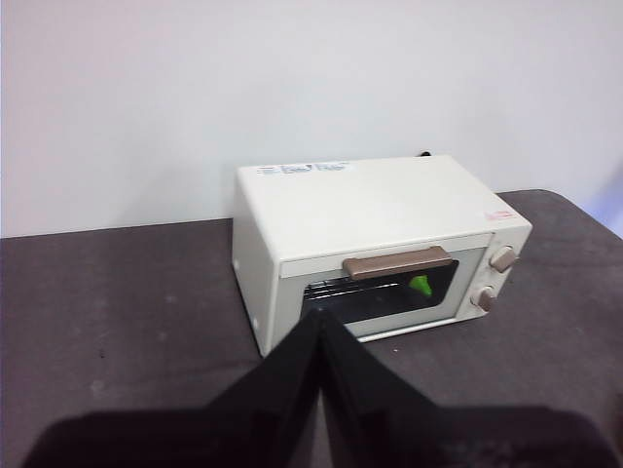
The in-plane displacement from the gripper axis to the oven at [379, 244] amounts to 6.9 centimetres to the right and 11.8 centimetres down.
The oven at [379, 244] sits 39.5 centimetres from the gripper's fingertips.
